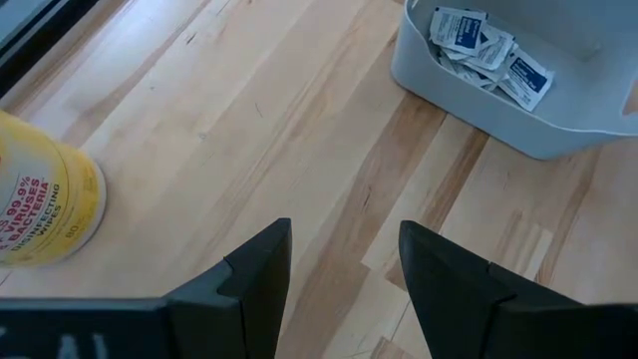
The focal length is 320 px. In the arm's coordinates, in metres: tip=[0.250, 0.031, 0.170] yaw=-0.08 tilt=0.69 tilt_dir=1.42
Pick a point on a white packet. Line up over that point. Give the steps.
White packet: at (457, 24)
Spot straight below the gripper: (322, 273)
Offset right in the picture ≈ 0.137 m
Offset up in the picture ≈ 0.245 m
Picture right, in the arm's axes = (cos(yaw), sin(yaw)) = (cos(-0.08), sin(-0.08)) = (0.997, -0.080)
Picture up, in the arm's axes = (-sin(yaw), cos(yaw)) = (0.080, 0.997)
Move = offset right × picture right + offset up × picture up = 0.137 × (0.997, -0.080) + 0.245 × (0.080, 0.997) = (0.156, 0.233) m
New position = tip + move = (0.250, 0.031) + (0.156, 0.233) = (0.406, 0.264) m
Distance to move = √(0.156² + 0.233²) = 0.280 m
Lined up before moving (within 0.02 m)? 0.280 ≥ 0.02, so no
